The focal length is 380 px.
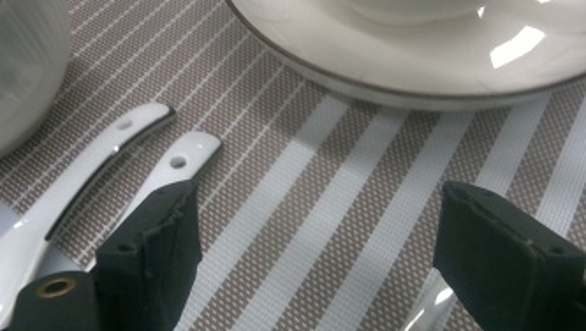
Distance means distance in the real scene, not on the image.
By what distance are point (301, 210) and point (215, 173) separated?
0.121 feet

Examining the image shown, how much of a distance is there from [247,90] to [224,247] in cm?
7.0

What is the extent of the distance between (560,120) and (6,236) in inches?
8.31

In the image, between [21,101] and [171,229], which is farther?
[21,101]

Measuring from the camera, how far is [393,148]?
0.498ft

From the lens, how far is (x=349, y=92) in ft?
0.444

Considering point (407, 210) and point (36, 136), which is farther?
point (36, 136)

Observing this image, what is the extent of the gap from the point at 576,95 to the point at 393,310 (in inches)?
4.74

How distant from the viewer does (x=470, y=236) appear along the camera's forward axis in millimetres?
83

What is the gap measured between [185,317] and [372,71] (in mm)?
117

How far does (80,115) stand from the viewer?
0.164 metres

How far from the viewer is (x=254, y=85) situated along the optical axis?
0.554 ft

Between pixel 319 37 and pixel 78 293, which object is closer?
pixel 78 293

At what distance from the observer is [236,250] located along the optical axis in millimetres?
134

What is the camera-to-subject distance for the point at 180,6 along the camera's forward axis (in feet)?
0.639

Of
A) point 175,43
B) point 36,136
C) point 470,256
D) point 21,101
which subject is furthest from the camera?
point 175,43

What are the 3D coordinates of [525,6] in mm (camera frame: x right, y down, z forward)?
(104, -71, 176)

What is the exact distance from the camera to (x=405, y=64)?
0.530 feet

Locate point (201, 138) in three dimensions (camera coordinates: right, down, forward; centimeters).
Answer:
(-3.6, -1.1, 14.9)

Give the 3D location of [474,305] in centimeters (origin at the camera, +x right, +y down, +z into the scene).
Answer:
(3.8, 3.0, 8.1)

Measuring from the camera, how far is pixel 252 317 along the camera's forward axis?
0.403 ft

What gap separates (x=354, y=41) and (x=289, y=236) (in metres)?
0.090

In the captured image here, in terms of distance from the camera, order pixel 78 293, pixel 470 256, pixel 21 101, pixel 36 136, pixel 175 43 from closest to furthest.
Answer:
pixel 78 293 → pixel 470 256 → pixel 21 101 → pixel 36 136 → pixel 175 43
